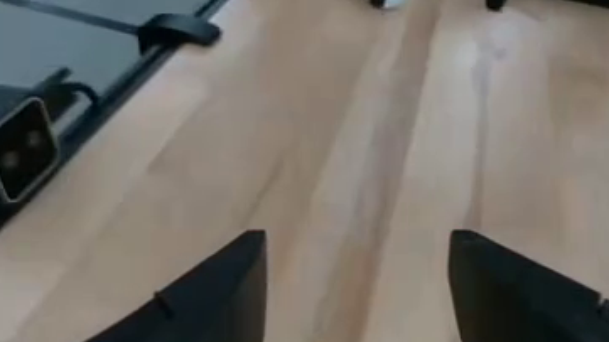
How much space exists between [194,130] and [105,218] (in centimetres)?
8.6

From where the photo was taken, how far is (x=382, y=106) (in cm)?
38.0

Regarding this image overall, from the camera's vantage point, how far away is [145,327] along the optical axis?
2.59 inches

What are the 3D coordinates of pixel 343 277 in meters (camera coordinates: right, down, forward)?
(0.019, 0.052, 0.268)

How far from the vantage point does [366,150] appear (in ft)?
1.127

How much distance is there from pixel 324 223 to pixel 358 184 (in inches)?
1.52

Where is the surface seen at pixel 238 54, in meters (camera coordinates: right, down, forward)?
(-0.050, -0.089, 0.416)

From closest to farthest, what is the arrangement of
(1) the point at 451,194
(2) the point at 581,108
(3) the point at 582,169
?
(1) the point at 451,194
(3) the point at 582,169
(2) the point at 581,108

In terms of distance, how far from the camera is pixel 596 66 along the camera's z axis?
1.493 feet

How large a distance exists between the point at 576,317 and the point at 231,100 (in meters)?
0.322

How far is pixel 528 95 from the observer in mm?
411

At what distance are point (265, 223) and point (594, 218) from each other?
0.624 ft

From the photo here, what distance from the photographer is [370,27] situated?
1.540 feet

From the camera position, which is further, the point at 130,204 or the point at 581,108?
the point at 581,108

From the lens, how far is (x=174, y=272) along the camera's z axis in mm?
261

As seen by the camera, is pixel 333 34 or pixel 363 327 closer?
pixel 363 327

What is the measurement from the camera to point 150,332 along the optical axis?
0.212 feet

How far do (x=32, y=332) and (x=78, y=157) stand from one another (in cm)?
11.4

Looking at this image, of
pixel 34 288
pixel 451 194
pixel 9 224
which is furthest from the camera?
pixel 451 194

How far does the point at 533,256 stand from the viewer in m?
0.289

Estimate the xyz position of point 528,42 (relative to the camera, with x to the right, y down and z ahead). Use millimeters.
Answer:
(197, -113, 476)

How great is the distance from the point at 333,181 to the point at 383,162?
3.8cm

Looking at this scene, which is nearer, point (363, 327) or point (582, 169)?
point (363, 327)
